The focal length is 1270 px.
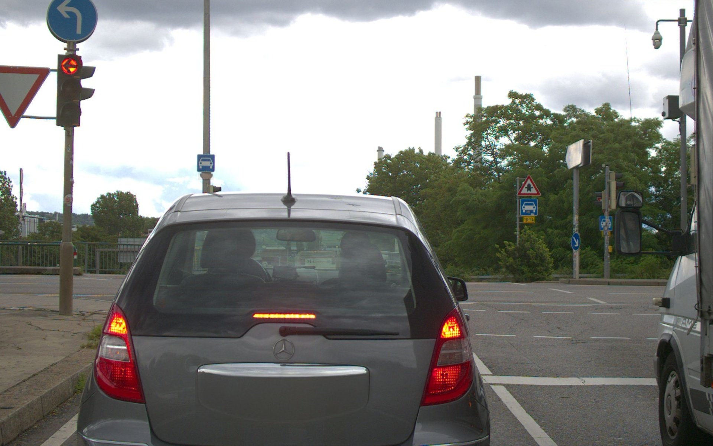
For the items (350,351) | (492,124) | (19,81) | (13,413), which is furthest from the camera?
(492,124)

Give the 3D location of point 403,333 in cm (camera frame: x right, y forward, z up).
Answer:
(20, 516, -46)

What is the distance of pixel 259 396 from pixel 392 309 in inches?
24.9

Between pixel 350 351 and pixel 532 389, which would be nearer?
pixel 350 351

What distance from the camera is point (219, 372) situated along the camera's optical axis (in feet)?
16.7

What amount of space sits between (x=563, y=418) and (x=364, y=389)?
4.66 m

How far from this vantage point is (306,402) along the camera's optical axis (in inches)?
202

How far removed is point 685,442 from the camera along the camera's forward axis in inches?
303

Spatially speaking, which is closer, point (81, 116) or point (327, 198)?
point (327, 198)

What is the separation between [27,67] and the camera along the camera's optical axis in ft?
49.6

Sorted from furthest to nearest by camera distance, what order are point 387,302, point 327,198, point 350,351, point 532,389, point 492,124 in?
point 492,124 > point 532,389 > point 327,198 > point 387,302 > point 350,351

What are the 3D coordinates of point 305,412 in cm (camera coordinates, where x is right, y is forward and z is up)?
(-20, 514, -78)

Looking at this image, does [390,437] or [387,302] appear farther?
[387,302]

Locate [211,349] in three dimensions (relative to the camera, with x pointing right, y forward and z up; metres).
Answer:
(-0.57, 5.03, -0.52)

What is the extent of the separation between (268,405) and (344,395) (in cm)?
31

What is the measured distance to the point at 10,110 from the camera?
1475 cm

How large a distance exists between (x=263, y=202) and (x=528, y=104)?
7029 centimetres

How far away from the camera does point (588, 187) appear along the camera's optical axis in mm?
53806

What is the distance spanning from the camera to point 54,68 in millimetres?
15408

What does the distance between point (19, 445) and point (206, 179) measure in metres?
36.0

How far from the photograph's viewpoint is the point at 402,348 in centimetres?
516

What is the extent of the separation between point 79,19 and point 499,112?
6015cm

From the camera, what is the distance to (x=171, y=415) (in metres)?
5.06
